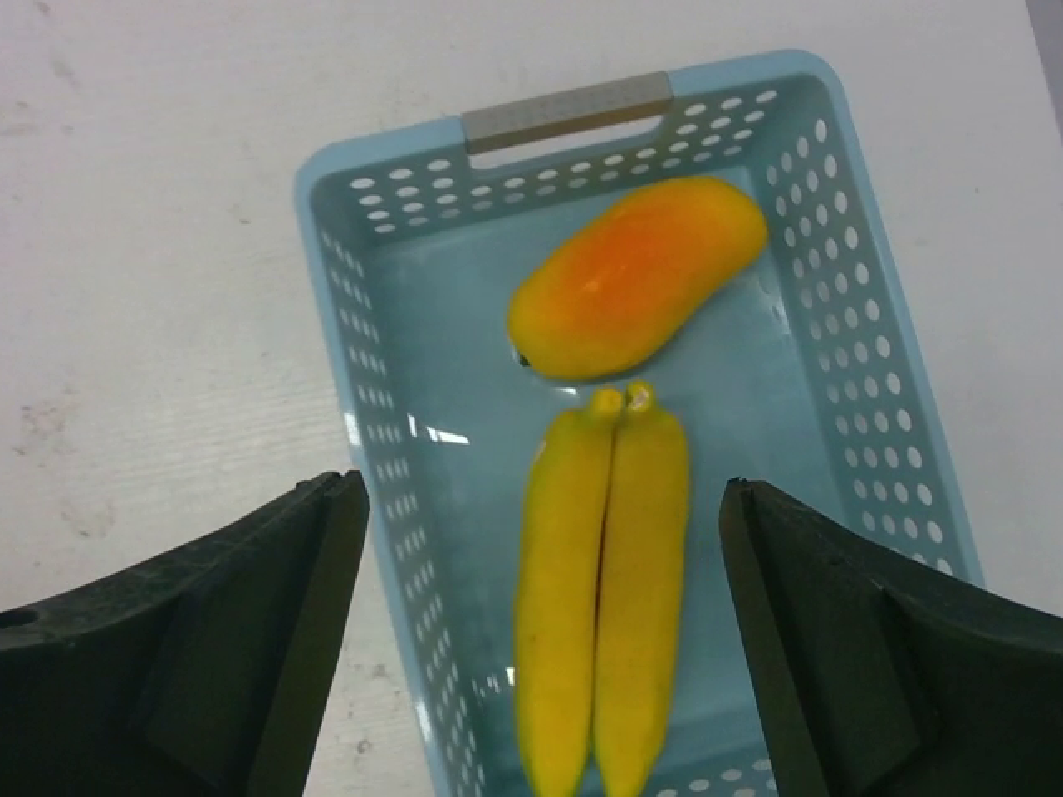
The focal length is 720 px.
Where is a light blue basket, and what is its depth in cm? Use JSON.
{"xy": [356, 331], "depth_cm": 27.8}
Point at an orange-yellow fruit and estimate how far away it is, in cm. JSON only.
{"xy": [636, 299], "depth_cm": 29.1}
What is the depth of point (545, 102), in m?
0.264
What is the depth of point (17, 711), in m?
0.053
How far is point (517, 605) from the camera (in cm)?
29.6
